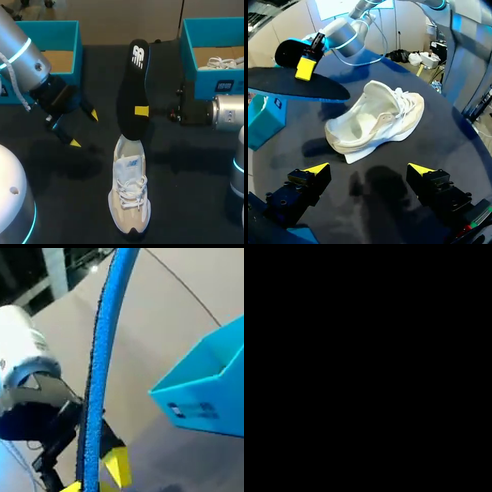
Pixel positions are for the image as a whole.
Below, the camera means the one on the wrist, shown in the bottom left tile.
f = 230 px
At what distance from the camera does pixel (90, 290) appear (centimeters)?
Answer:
Looks like 204.2 cm.
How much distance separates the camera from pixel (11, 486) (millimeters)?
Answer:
It's about 1501 mm away.
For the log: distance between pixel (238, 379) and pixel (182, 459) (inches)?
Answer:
approx 9.6 in
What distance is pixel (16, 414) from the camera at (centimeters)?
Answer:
I'd say 21.6 cm.
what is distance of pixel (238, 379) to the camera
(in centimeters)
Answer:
I'd say 35.3 cm.
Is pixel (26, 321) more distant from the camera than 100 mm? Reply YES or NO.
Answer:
YES
